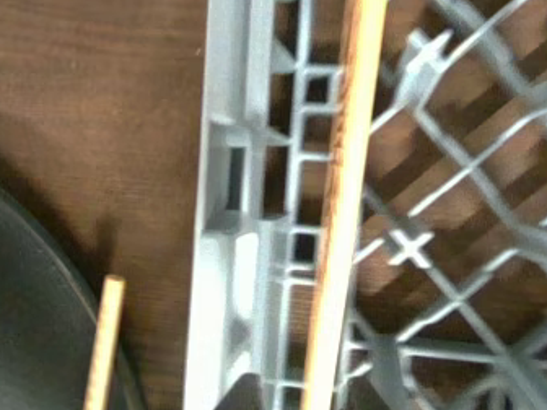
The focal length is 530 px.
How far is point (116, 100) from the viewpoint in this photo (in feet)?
0.839

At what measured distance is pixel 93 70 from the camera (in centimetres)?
25.7

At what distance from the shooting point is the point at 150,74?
9.93 inches

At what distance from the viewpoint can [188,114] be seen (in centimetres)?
25.0

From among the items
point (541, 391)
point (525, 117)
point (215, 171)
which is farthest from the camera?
point (525, 117)

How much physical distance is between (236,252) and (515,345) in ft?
0.443

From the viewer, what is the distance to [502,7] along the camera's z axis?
0.694 ft

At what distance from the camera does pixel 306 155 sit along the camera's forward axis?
0.737ft

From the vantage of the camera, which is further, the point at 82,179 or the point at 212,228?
the point at 82,179

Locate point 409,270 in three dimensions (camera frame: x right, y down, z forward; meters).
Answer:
(0.058, 0.028, 0.222)

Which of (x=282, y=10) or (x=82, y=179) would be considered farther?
(x=82, y=179)

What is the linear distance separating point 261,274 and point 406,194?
0.079 metres

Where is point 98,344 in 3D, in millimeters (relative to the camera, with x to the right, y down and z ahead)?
(-75, 60, 230)

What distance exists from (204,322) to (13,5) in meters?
0.206

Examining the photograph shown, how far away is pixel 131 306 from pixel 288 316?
8.4 centimetres

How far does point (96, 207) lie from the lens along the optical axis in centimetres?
25.9

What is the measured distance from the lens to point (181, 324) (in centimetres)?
25.4

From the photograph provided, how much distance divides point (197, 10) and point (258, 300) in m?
0.143

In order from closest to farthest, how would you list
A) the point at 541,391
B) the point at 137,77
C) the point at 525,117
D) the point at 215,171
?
the point at 215,171
the point at 541,391
the point at 525,117
the point at 137,77

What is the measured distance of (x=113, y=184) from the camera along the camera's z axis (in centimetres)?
25.8

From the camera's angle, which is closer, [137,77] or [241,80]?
[241,80]

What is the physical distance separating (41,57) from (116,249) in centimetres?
10.0

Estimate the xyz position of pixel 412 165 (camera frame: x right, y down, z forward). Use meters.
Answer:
(0.059, -0.017, 0.221)
